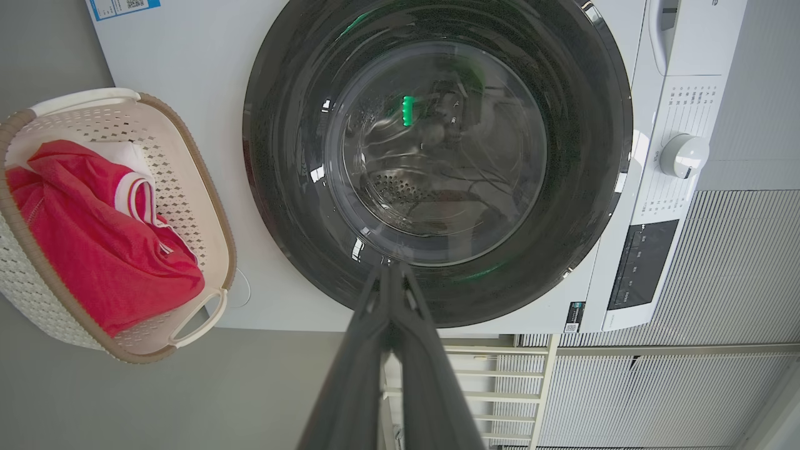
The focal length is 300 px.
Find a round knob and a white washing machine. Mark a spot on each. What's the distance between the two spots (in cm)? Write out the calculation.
Round knob: pixel (684, 154), depth: about 34.1 cm
White washing machine: pixel (187, 75), depth: about 37.8 cm
Offset in the image plane: about 61.1 cm
Depth offset = 37.8 - 34.1 = 3.7 cm
Total distance = sqrt(offset in the image plane^2 + depth offset^2) = sqrt(61.1^2 + 3.7^2) = 61.2 cm
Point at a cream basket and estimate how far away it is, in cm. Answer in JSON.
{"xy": [187, 188], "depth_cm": 42.2}
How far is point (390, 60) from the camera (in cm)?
35.5
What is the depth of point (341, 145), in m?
0.404
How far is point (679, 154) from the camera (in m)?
0.342
